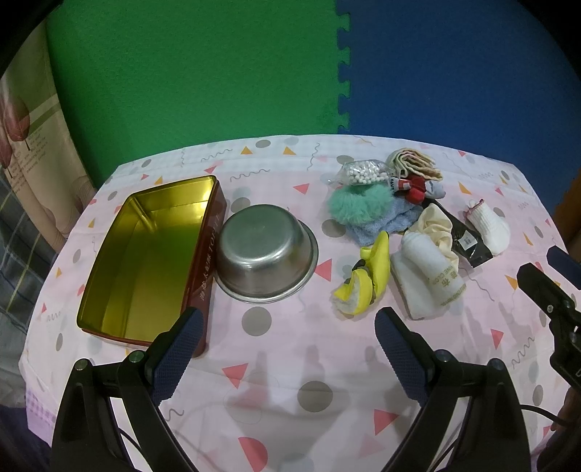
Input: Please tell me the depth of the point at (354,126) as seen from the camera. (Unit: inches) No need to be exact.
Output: 17 inches
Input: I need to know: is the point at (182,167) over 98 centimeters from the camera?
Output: no
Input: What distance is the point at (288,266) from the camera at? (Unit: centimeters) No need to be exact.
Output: 23 centimeters
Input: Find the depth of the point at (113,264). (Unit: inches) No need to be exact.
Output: 10 inches
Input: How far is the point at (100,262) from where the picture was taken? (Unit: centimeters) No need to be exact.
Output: 23 centimeters
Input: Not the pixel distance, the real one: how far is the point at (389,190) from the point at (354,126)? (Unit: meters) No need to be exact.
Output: 0.27 meters
